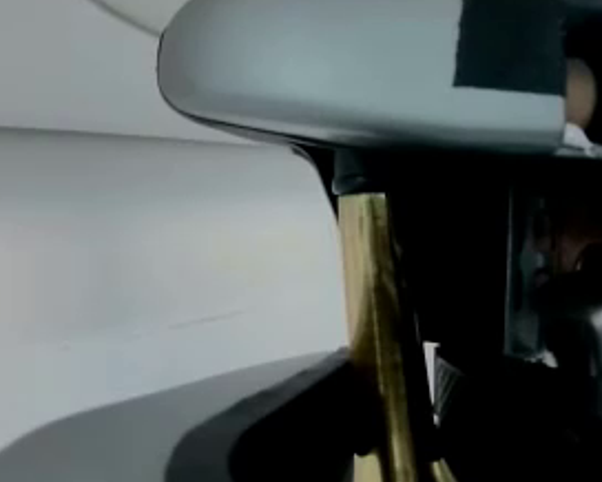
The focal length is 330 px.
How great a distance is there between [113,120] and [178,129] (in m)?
0.077

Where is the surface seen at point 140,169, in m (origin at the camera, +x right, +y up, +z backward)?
(-0.194, 0.080, -0.395)

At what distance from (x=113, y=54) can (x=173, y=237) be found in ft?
0.752

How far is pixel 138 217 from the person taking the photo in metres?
0.391

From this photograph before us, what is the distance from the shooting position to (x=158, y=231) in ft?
1.324

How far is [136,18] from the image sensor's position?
19.3cm

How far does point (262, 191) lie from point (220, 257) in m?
0.113

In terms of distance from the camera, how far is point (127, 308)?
374 mm

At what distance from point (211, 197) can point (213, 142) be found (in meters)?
0.076

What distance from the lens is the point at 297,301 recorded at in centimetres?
50.0

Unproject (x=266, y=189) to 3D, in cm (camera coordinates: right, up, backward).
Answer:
(-5.1, 7.5, -49.4)

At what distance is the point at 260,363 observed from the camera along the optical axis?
0.452 metres

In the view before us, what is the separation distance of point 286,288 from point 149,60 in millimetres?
341

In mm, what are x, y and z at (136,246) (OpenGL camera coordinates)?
(-189, -10, -387)

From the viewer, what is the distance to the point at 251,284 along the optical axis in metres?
0.465

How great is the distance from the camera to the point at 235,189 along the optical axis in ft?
1.530

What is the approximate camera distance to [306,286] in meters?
0.512
